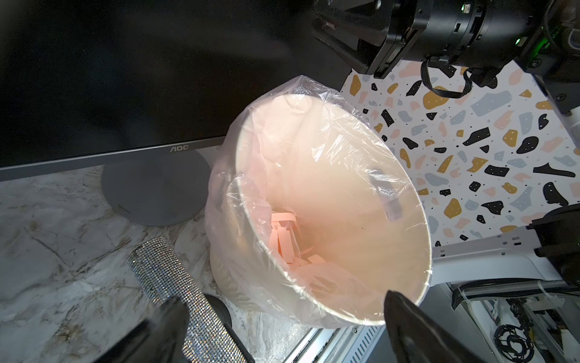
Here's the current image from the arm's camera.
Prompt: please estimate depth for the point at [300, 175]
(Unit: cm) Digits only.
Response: 35.7

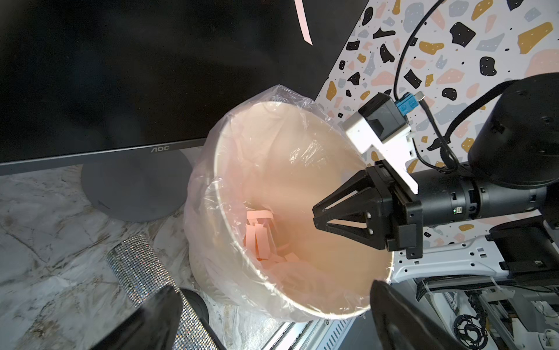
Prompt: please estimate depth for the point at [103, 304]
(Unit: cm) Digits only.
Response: 31.3

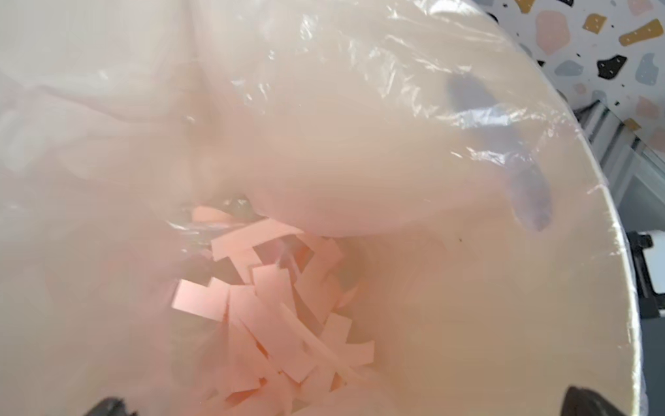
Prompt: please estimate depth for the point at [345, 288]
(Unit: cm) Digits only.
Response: 37.0

